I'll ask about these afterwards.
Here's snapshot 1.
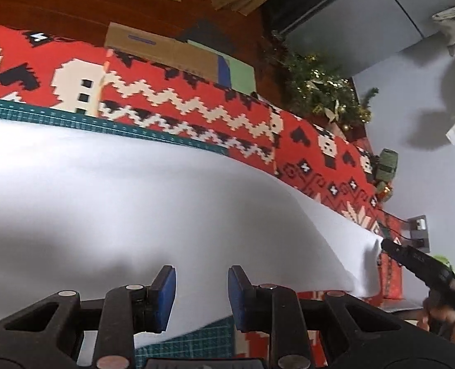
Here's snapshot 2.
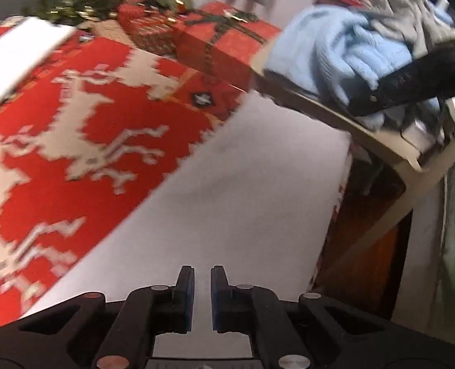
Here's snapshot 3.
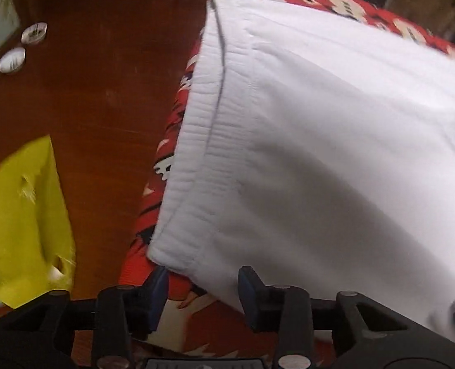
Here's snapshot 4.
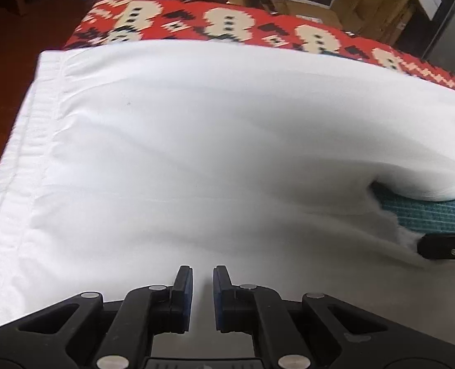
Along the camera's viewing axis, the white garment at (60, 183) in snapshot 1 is 8 in out.
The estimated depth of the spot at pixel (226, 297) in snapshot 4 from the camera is 4 in.
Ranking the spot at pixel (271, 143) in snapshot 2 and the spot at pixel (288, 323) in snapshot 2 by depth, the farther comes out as the spot at pixel (271, 143) in snapshot 2.
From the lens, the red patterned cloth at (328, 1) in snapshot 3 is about 16 in away.
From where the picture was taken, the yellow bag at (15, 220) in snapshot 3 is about 19 in away.
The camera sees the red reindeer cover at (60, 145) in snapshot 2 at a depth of 9 in.
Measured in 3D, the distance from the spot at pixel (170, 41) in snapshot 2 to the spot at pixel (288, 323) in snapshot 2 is 46 in.
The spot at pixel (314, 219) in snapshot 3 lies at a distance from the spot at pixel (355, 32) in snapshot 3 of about 12 in.
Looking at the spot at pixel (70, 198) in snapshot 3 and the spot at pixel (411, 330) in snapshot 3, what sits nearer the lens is the spot at pixel (411, 330) in snapshot 3.
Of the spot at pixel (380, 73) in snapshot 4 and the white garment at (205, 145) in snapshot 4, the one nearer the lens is the white garment at (205, 145) in snapshot 4.
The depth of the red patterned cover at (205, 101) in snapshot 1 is 14 in.
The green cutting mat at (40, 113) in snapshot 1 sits 9 in from the camera.
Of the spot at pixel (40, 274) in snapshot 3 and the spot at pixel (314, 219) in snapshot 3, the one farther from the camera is the spot at pixel (40, 274) in snapshot 3.
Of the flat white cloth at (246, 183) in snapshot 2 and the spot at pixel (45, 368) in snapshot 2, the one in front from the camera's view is the spot at pixel (45, 368) in snapshot 2.
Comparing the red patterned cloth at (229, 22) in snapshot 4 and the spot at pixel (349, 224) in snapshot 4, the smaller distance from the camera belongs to the spot at pixel (349, 224) in snapshot 4.
